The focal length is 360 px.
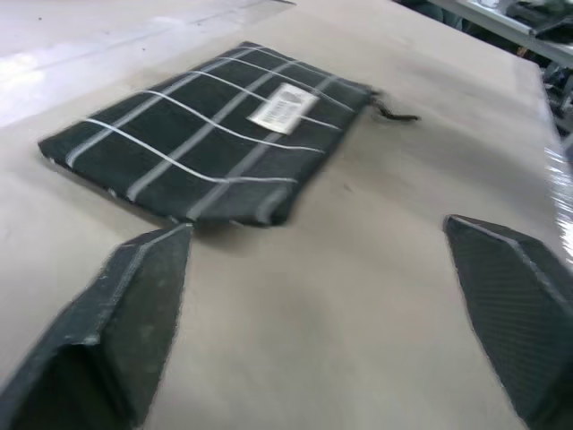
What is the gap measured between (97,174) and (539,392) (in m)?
0.162

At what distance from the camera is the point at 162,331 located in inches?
2.94

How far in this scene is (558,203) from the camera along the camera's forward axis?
10.41 inches

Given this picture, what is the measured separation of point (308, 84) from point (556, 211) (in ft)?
0.670

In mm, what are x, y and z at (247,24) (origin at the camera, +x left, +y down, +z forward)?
(39, -191, 350)

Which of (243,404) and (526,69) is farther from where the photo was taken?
(526,69)

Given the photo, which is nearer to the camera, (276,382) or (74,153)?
(276,382)

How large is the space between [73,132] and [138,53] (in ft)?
0.389

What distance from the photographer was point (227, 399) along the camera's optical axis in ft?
0.351

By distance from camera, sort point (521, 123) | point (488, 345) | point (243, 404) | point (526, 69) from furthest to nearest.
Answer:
point (526, 69) → point (521, 123) → point (243, 404) → point (488, 345)

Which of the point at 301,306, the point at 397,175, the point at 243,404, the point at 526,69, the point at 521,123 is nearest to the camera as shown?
the point at 243,404

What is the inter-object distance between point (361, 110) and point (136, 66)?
0.161 metres

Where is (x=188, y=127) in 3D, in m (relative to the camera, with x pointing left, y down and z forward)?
(0.053, -0.047, 0.189)

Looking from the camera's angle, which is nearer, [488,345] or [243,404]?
[488,345]

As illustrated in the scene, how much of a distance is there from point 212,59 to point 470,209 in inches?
8.04

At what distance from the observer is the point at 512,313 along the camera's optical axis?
69 mm

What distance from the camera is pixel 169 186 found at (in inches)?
6.09

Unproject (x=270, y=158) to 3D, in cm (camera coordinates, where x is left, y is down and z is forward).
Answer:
(0.9, -3.1, 18.9)

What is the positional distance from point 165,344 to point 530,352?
7.2 cm

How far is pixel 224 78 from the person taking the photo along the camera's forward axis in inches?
9.30

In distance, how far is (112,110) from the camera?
18.3 centimetres

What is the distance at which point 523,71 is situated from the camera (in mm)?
526

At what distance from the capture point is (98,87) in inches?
8.30
